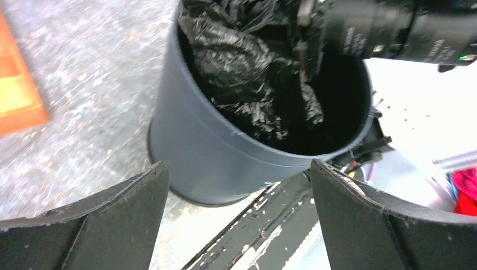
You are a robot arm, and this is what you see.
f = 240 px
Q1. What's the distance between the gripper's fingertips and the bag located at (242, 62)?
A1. 8.8 centimetres.

